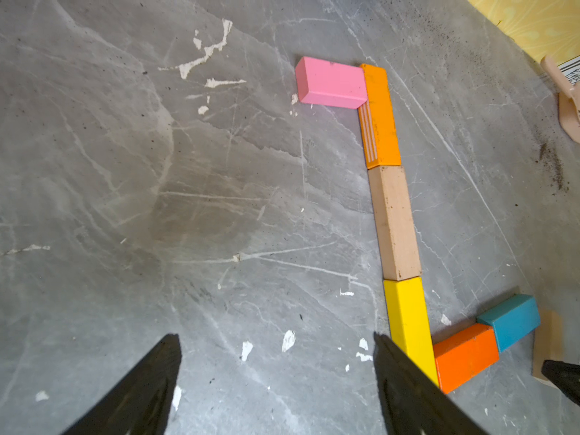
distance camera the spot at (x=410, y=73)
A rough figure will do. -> Looks like 27 cm.
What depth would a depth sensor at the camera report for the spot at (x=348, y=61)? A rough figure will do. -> Maybe 23 cm.
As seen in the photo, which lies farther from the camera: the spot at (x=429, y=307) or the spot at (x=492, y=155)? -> The spot at (x=492, y=155) is the more distant one.
